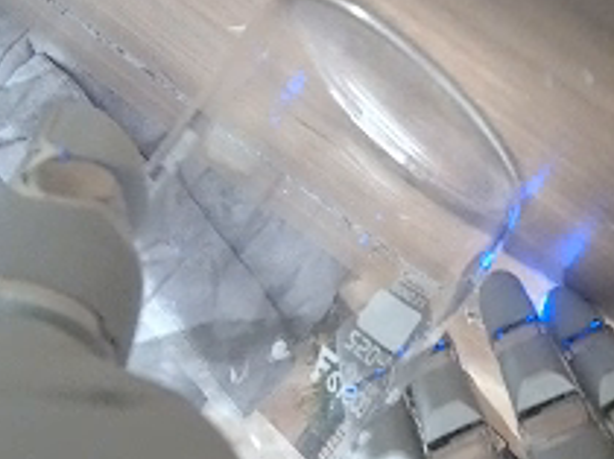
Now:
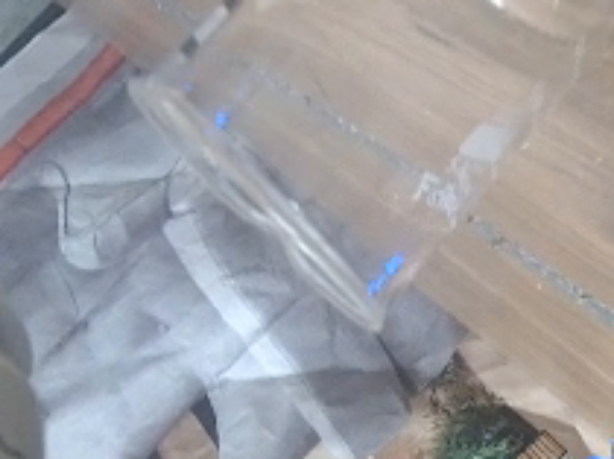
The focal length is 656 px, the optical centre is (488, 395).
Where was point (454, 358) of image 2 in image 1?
[336, 301]
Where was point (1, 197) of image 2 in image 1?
out of view
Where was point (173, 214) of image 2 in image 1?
out of view
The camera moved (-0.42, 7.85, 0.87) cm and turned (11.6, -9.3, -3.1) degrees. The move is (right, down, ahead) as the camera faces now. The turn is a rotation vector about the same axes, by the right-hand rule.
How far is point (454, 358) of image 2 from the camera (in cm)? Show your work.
In image 1: (336, 301)
Lens distortion: small, but non-square pixels can throw off triangulation
Estimated depth ≈ 63.6 cm
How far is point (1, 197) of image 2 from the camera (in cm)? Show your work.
In image 1: out of view, so can't triangulate
Estimated depth ≈ 81.0 cm
